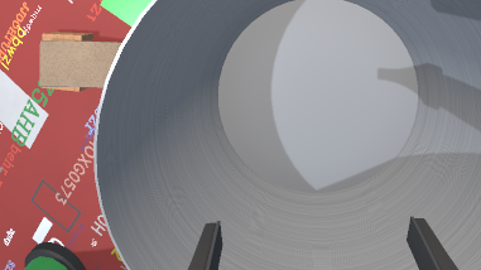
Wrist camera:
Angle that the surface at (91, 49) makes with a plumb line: 71 degrees
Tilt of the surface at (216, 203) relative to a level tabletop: 82 degrees
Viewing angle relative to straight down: 18 degrees
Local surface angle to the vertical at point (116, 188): 0 degrees
